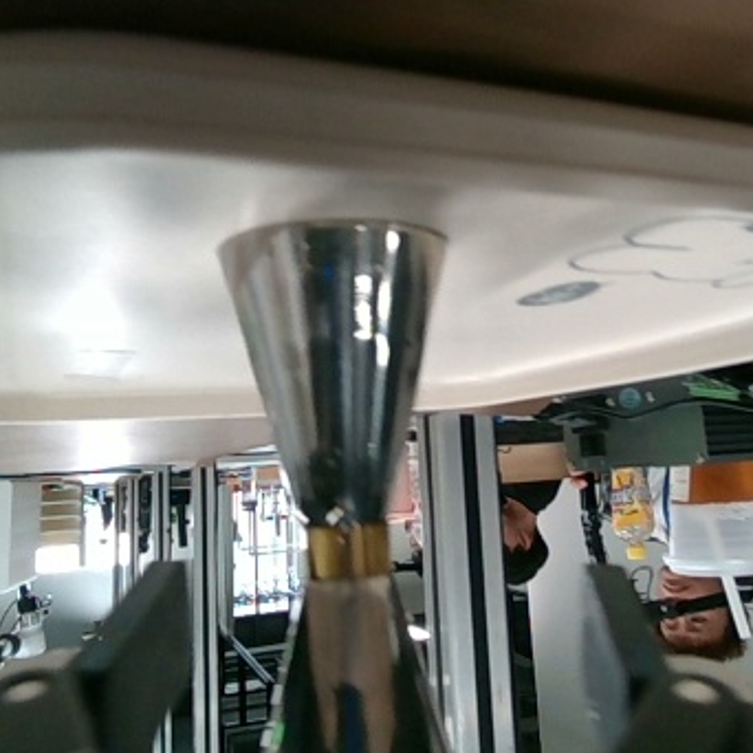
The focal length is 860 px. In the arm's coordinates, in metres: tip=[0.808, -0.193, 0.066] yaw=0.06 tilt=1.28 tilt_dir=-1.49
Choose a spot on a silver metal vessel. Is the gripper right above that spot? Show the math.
Silver metal vessel: at (333, 342)
Going straight down, the gripper lands at: (361, 278)
Gap right in the picture: about -0.002 m
Gap up in the picture: about 0.036 m, after correcting for the viewing angle (in raw pixels, the point is below the landing spot)
Picture right, in the arm's axes = (cos(yaw), sin(yaw)) = (cos(0.06), sin(0.06)) = (0.998, 0.060)
Picture up, in the arm's axes = (-sin(yaw), cos(yaw)) = (-0.060, 0.998)
Move = gap right * picture right + gap up * picture up = -0.002 * (0.998, 0.060) + 0.036 * (-0.060, 0.998) = (-0.004, 0.036) m
New position = tip + move = (0.808, -0.193) + (-0.004, 0.036) = (0.804, -0.157) m
Distance to move = sqrt((-0.004)^2 + 0.036^2) = 0.036 m
Lined up (within 0.02 m)? 0.036 >= 0.02, so no
